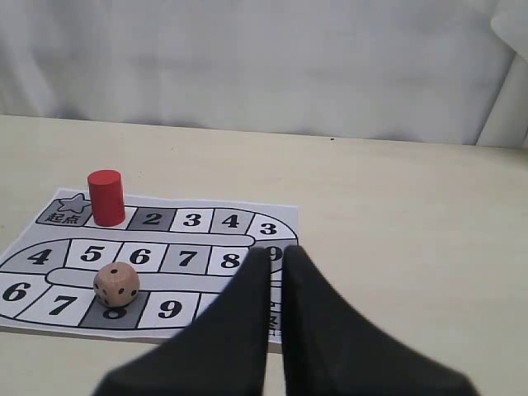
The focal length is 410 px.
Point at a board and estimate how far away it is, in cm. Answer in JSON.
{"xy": [192, 220], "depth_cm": 47.7}
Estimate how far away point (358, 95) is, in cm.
68.5
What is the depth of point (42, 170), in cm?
55.0
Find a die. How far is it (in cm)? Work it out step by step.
Location: (116, 284)
Opposite edges: (105, 265), (128, 303)
Size in pixels = √((128 - 105)² + (303 - 265)²) = 44 px
True size ≈ 3.9 cm
Distance = focal length × true size / size in pixels = 410 × 3.9 / 44 = 36.3 cm
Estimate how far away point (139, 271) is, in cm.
40.0
